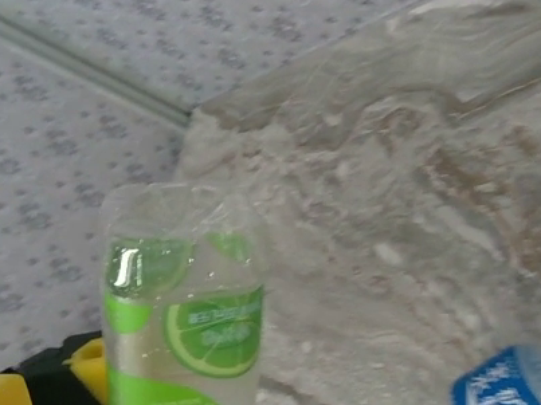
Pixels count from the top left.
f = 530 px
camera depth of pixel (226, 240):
18.6 centimeters
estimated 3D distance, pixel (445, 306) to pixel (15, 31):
67.8 centimeters
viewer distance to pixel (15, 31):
73.4 centimeters
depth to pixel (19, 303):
71.6 centimeters
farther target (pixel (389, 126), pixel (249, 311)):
pixel (389, 126)
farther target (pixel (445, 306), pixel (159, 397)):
pixel (445, 306)
